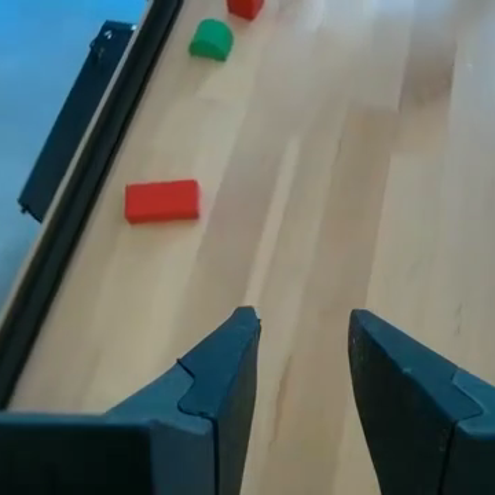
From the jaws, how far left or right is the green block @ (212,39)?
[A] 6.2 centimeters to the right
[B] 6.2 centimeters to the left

[B]

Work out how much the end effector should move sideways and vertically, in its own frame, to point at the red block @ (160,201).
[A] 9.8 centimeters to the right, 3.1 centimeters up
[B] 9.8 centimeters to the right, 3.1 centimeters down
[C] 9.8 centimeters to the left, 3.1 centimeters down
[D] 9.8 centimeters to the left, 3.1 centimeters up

[C]

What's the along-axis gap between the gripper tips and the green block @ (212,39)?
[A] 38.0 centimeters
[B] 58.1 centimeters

[A]

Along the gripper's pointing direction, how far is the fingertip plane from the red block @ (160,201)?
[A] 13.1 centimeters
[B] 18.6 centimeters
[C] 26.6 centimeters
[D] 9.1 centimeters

[C]

